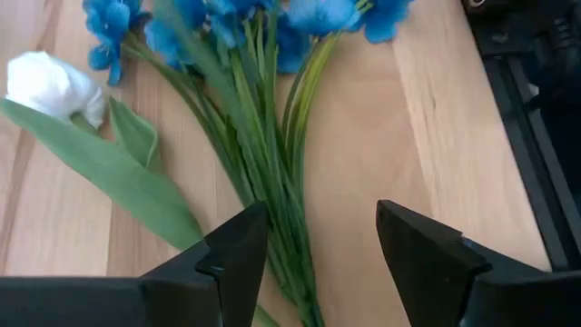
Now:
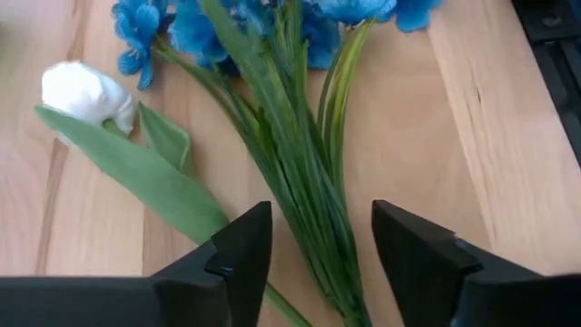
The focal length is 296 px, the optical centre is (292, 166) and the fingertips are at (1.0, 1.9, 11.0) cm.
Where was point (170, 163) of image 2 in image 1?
[136, 159]
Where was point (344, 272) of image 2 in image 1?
[299, 265]
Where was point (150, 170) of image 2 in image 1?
[118, 166]
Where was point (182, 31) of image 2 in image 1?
[158, 33]
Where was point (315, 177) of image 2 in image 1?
[277, 178]
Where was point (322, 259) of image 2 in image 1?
[280, 254]
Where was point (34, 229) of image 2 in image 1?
out of view
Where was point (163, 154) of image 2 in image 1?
[131, 151]
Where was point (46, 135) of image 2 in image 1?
[11, 126]
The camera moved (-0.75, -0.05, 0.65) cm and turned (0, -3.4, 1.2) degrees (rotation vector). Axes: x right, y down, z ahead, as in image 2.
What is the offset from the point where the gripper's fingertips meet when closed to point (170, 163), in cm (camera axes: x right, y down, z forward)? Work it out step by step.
Same point in image 1: (136, 159)
Lens distortion: small
Corrected for the turn = (136, 159) rotated by (0, 3.4, -1.2) degrees = (158, 162)
Shift in x = 158 - 170 = -12 px
Pixels from centre = 158 - 292 = -134 px
Depth = (focal length * move right - pixels from centre * move ahead) / shift = (296 * (-0.75) - (-134) * 0.65) / (-12) = (-222 - (-87.1)) / (-12) = -134.9 / (-12) = 11.2 cm
Right of the camera = (x - centre x) * depth / focal length = (170 - 292) * 11.2 / 296 = -4.6 cm
Down from the camera = (y - centre y) * depth / focal length = (163 - 166) * 11.2 / 296 = -0.1 cm
Offset = (right, down, depth) - fingertips = (-4.6, -0.1, 11.2) - (1.0, 1.9, 11.0) = (-5.6, -2.0, 0.2) cm
Is that point where the fingertips would close? no
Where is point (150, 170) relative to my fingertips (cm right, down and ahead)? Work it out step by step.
Same point in image 1: (118, 166)
Lens distortion: small
Corrected for the turn = (118, 166) rotated by (0, 3.4, -1.2) degrees = (141, 169)
Shift in x = 141 - 150 = -9 px, too small to triangulate
Depth: about 10.7 cm
Right of the camera = (x - centre x) * depth / focal length = (150 - 292) * 10.7 / 296 = -5.1 cm
Down from the camera = (y - centre y) * depth / focal length = (170 - 166) * 10.7 / 296 = 0.1 cm
Offset = (right, down, depth) - fingertips = (-5.1, 0.1, 10.7) - (1.0, 1.9, 11.0) = (-6.1, -1.8, -0.3) cm
Is that point where the fingertips would close? no
